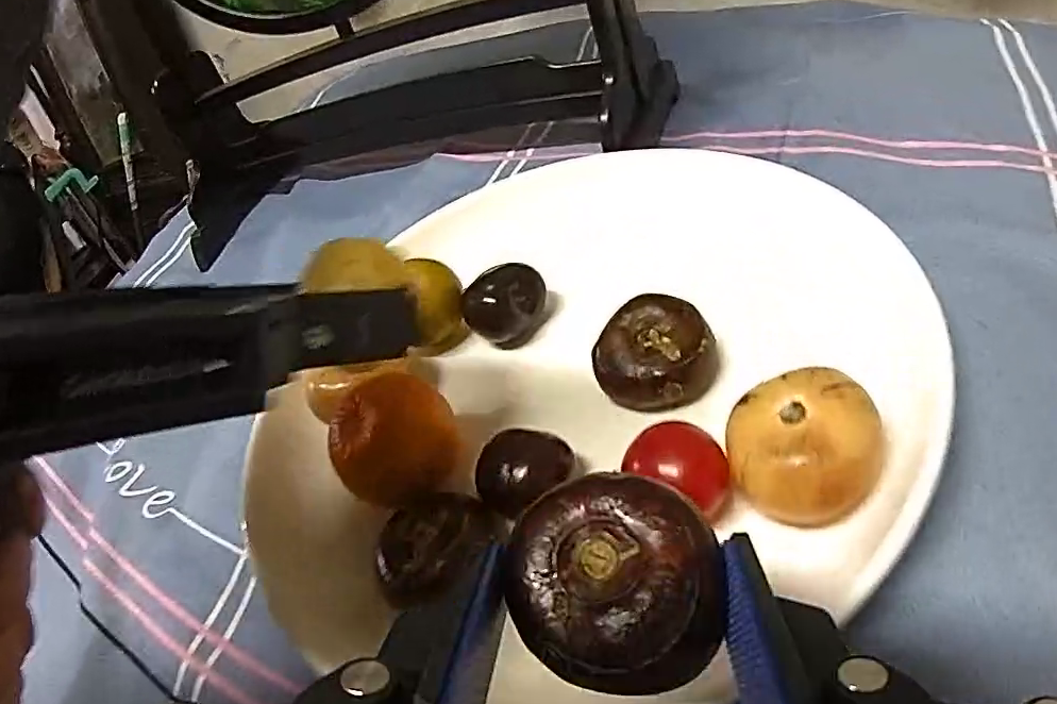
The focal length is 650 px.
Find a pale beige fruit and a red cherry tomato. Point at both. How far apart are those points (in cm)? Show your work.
Pale beige fruit: at (805, 438), depth ≈ 17.0 cm
Red cherry tomato: at (675, 453), depth ≈ 18.3 cm
Difference across the image ≈ 3.4 cm
Depth difference = 18.3 - 17.0 = 1.3 cm
Distance = √(difference across the image² + depth difference²) = √(3.4² + 1.3²) = 3.6 cm
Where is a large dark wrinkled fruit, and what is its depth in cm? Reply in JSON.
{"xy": [616, 577], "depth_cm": 10.4}
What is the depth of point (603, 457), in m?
0.222
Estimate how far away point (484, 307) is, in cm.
25.6
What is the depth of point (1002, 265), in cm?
22.0
